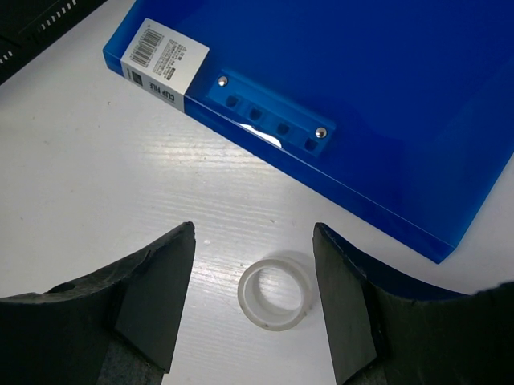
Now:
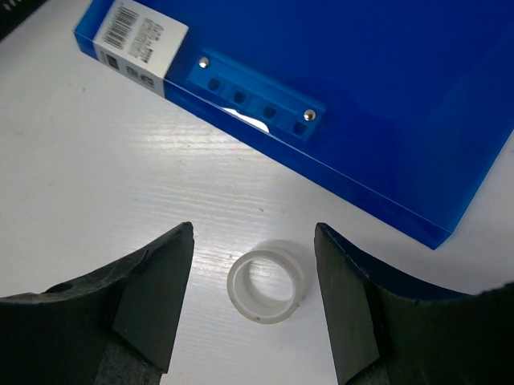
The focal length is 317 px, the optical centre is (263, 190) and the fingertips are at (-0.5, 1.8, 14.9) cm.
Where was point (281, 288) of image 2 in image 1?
[289, 297]
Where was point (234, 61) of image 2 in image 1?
[251, 80]
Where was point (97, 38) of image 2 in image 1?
[125, 56]
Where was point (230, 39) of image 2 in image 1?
[248, 60]
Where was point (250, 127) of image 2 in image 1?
[265, 142]
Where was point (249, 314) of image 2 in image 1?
[258, 320]
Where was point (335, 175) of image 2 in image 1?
[344, 189]
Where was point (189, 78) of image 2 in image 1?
[209, 95]
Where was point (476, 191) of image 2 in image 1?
[479, 208]
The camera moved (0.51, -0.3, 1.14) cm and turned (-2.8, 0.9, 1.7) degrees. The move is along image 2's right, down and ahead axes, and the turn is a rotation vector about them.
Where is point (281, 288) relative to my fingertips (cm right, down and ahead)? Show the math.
Match in image 1: (289, 297)
Lens distortion: small
Corrected for the turn = (289, 297) rotated by (2.8, -0.9, -1.7) degrees = (287, 279)
Shift in y = 279 − 288 = -9 px, too small to triangulate
Depth by eye ≈ 22.3 cm
Right of the camera = (x − centre x) × depth ÷ focal length = (281 − 263) × 22.3 ÷ 317 = 1.3 cm
Down from the camera = (y − centre y) × depth ÷ focal length = (288 − 190) × 22.3 ÷ 317 = 6.9 cm
Offset = (right, down, depth) − fingertips = (1.3, 6.9, 22.3) − (-0.5, 1.8, 14.9) = (1.8, 5.1, 7.4) cm
Would the fingertips close on that exact spot? no
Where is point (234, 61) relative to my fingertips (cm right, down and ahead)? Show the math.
Match in image 1: (251, 80)
Lens distortion: small
Corrected for the turn = (251, 80) rotated by (2.8, -0.9, -1.7) degrees = (242, 63)
Shift in x = 242 − 234 = 8 px, too small to triangulate
Depth by eye ≈ 22.3 cm
Right of the camera = (x − centre x) × depth ÷ focal length = (234 − 263) × 22.3 ÷ 317 = -2.0 cm
Down from the camera = (y − centre y) × depth ÷ focal length = (61 − 190) × 22.3 ÷ 317 = -9.1 cm
Offset = (right, down, depth) − fingertips = (-2.0, -9.1, 22.3) − (-0.5, 1.8, 14.9) = (-1.5, -10.9, 7.4) cm
Would the fingertips close on that exact spot? no
